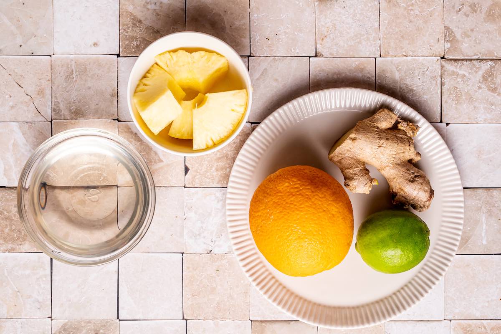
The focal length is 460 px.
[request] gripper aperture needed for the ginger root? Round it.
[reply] ~7 centimetres.
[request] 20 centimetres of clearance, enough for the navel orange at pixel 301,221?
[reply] Yes.
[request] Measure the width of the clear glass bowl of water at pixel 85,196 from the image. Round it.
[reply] ~12 centimetres.
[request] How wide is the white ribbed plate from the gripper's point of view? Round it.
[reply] ~21 centimetres.
